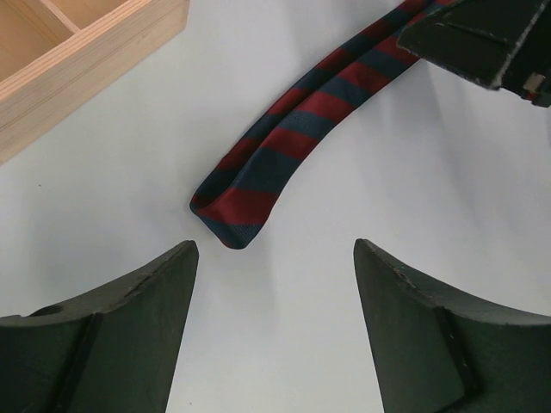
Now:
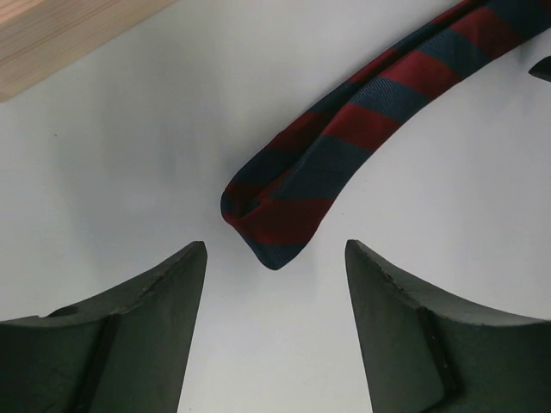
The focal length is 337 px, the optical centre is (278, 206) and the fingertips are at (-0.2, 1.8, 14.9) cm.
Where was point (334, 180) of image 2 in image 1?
[276, 180]
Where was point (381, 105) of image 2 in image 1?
[301, 128]
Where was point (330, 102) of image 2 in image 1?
[259, 129]
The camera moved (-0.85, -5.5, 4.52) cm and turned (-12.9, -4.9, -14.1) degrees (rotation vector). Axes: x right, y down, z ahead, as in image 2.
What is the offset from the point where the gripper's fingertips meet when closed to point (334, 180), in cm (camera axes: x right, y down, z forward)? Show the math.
Match in image 1: (276, 180)
Lens distortion: small
With the camera's turn undone = (276, 180) rotated by (12.9, 4.9, 14.1) degrees = (322, 105)
Disparity in y = 105 - 180 = -75 px
Pixels from centre = 105 - 206 = -101 px
Depth = (focal length × move down - pixels from centre × move ahead) / disparity = (337 × (-5.5) - (-101) × 4.52) / (-75) = (-1853.5 - (-456.52)) / (-75) = -1396.98 / (-75) = 18.6 cm
Right of the camera = (x - centre x) × depth / focal length = (334 - 278) × 18.6 / 337 = 3.1 cm
Down from the camera = (y - centre y) × depth / focal length = (180 - 206) × 18.6 / 337 = -1.4 cm
From the fingertips = (right, down, depth) - fingertips = (3.1, -1.4, 18.6) - (-0.2, 1.8, 14.9) = (3.3, -3.2, 3.7) cm
Between the fingers? no
